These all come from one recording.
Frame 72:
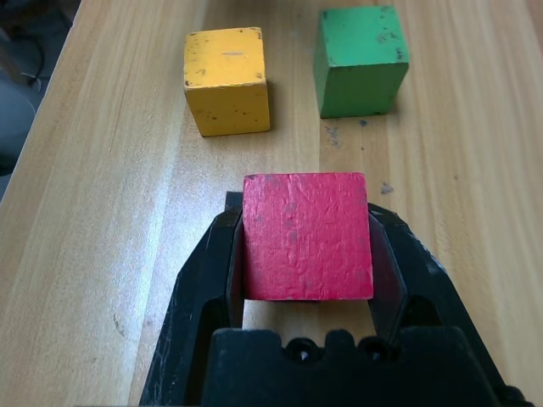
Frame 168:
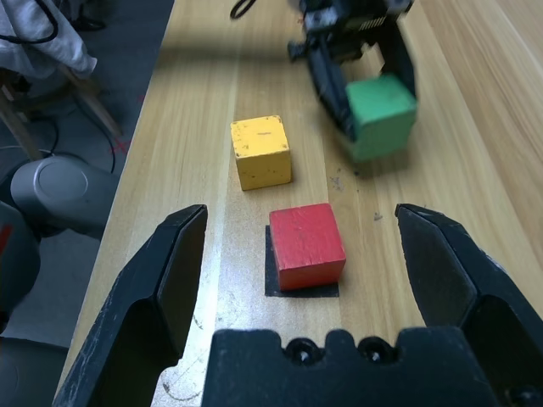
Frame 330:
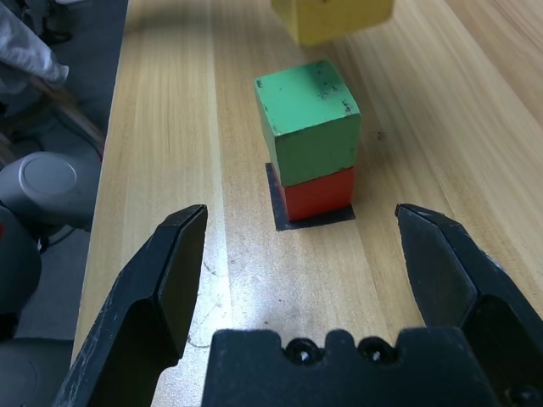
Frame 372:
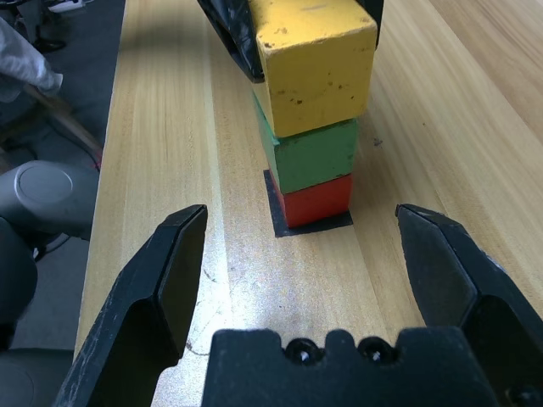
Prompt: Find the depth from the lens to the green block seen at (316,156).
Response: 160 millimetres

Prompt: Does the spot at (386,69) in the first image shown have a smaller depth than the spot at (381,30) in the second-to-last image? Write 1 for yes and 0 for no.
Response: 1

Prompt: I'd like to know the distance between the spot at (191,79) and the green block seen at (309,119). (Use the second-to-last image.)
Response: 181 millimetres

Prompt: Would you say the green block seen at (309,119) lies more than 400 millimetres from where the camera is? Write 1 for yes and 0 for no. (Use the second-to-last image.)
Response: 0

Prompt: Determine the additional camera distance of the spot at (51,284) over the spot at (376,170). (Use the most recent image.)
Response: 828 millimetres

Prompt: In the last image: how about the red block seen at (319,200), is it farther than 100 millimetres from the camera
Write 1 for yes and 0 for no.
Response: 1

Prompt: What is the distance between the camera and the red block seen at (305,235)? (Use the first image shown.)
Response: 106 millimetres

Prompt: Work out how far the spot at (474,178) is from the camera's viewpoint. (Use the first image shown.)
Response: 175 millimetres

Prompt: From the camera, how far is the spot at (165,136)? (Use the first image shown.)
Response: 191 millimetres

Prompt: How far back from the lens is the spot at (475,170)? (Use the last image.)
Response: 215 millimetres

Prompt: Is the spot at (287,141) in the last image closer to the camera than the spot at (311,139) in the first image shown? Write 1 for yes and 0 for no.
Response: 1

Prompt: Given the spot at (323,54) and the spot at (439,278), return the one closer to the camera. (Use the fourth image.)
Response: The spot at (439,278)

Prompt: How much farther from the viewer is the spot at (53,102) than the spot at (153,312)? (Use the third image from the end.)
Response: 1190 millimetres

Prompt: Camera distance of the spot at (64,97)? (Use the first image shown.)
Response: 203 millimetres

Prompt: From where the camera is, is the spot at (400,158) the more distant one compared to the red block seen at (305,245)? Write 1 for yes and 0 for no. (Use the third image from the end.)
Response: 1

